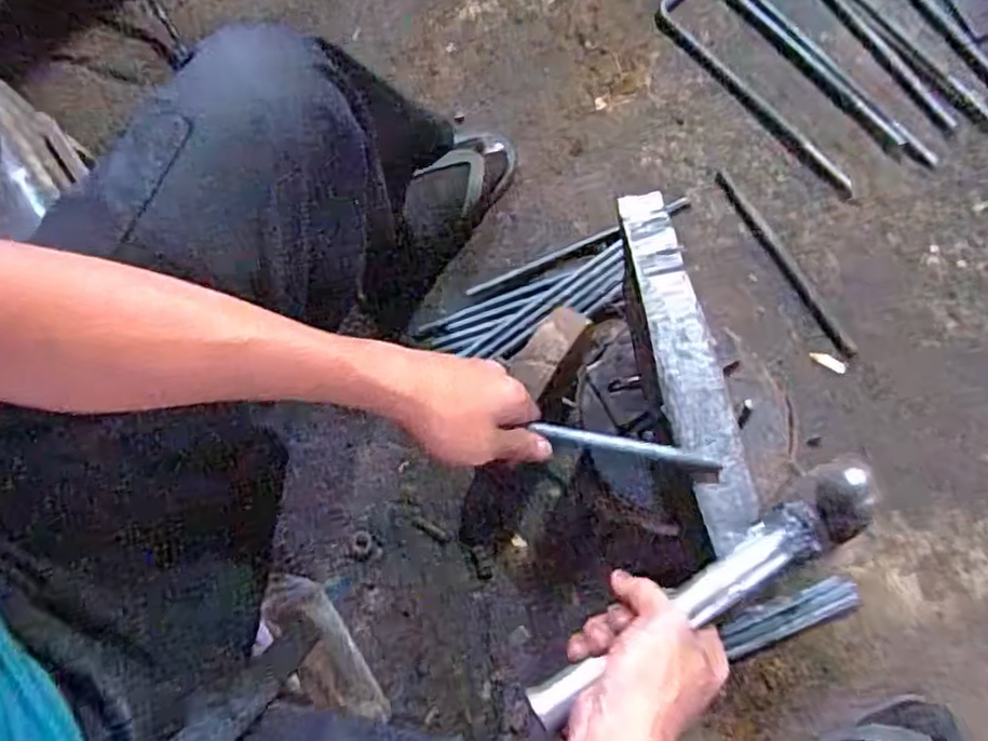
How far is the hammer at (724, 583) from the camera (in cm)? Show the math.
Opposite edges: (540, 725), (872, 475)
Real span across the view: about 25.4 cm
Apparent span = sqrt((872 - 540)^2 + (725 - 475)^2) = 416 px
Focal length: about 750 px
Distance = focal length * real span / apparent span = 750 * 25.4 / 416 = 45.8 cm
